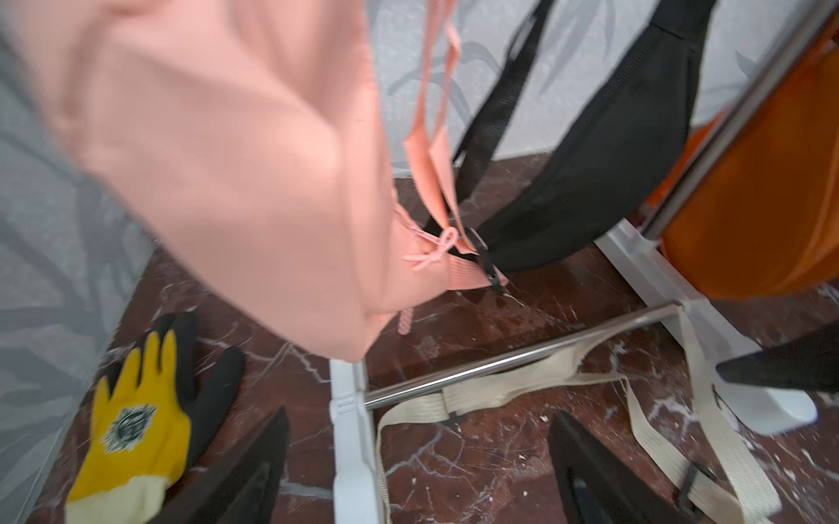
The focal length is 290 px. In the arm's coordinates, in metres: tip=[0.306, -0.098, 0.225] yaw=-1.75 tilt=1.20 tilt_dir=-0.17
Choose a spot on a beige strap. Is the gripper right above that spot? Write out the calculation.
Beige strap: at (487, 391)
Where the gripper would land: (423, 499)
Gap right in the image ≈ 0.067 m
Gap up in the image ≈ 0.080 m
Image right, in the arm's axes = (cos(yaw), sin(yaw)) = (cos(-1.75), sin(-1.75)) = (-0.178, -0.984)
Image up, in the arm's axes = (-sin(yaw), cos(yaw)) = (0.984, -0.178)
Move = gap right · image right + gap up · image up = 0.067 · (-0.178, -0.984) + 0.080 · (0.984, -0.178) = (0.067, -0.080) m
Target = tip + move = (0.306, -0.098) + (0.067, -0.080) = (0.373, -0.178) m
Length of the move = √(0.067² + (-0.080)²) = 0.104 m
Lined up (within 0.02 m)? 0.104 ≥ 0.02, so no
